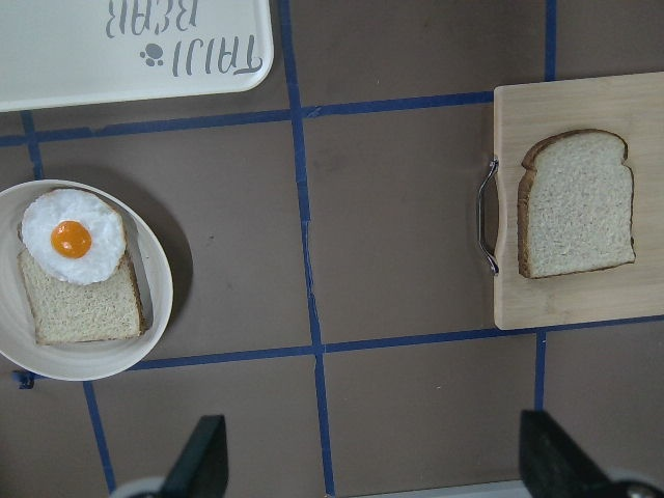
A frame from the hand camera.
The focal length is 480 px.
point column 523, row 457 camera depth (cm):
14.3
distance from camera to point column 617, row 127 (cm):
44.3
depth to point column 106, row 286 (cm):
46.1
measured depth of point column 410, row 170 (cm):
46.1
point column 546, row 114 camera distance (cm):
43.7
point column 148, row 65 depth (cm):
42.7
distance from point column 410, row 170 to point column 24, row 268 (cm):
37.7
